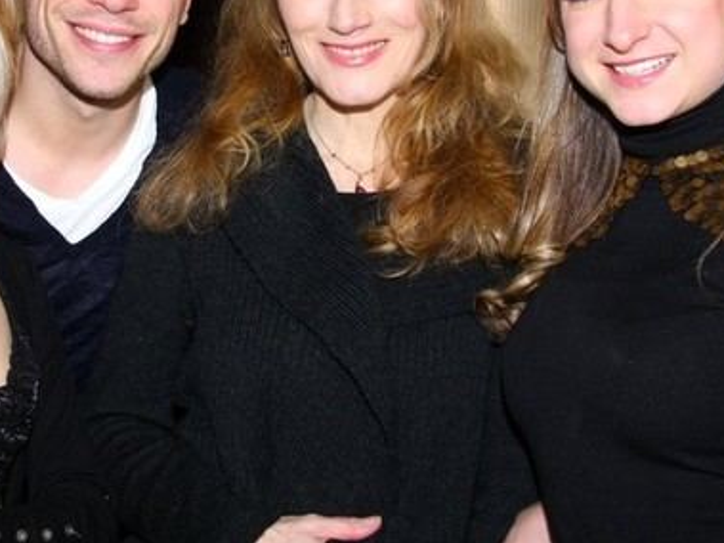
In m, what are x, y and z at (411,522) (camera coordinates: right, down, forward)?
(0.06, 0.33, 1.70)

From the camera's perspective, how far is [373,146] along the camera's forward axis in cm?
193

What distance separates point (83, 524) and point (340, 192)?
24.4 inches

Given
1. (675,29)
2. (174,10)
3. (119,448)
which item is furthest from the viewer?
(174,10)

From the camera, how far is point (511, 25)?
3.37 meters

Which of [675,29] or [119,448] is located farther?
[119,448]

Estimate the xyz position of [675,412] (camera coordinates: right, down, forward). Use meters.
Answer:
(0.35, 0.15, 1.43)

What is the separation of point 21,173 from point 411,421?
0.87 m

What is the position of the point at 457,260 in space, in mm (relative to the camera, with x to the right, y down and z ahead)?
(133, -16, 1765)

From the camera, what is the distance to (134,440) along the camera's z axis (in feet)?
5.78

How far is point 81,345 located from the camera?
2.10m

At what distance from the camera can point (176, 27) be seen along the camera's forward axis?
7.19ft

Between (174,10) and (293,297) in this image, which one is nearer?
(293,297)

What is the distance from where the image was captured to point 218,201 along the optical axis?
71.8 inches

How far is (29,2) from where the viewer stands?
211 centimetres

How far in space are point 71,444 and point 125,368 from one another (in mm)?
131

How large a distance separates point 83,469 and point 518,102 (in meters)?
0.91

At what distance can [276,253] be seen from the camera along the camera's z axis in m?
1.77

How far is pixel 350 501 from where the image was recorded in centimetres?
170

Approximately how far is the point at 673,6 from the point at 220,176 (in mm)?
711

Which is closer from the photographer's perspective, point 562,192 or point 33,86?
point 562,192

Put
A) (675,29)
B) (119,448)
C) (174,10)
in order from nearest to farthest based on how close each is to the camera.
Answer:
1. (675,29)
2. (119,448)
3. (174,10)

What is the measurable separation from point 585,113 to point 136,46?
777 millimetres
